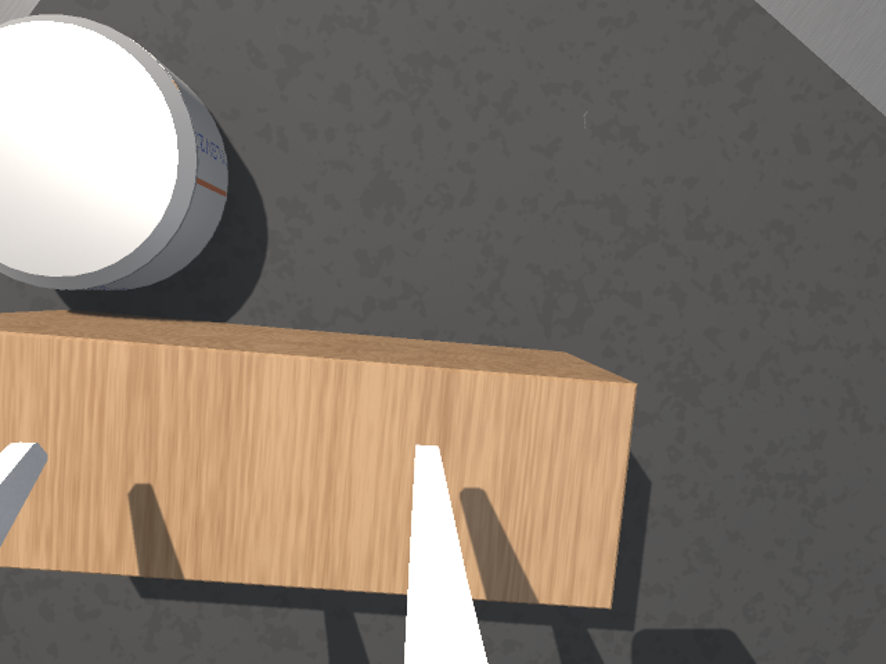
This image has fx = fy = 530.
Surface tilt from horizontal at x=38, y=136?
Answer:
~0°
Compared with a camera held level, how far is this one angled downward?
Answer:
~85°
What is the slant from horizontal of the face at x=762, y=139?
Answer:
~0°
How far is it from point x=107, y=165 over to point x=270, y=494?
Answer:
~11 centimetres
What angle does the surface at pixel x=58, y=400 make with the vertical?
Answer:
~90°
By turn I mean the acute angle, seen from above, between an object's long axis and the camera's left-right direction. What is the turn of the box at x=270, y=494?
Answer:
~5°
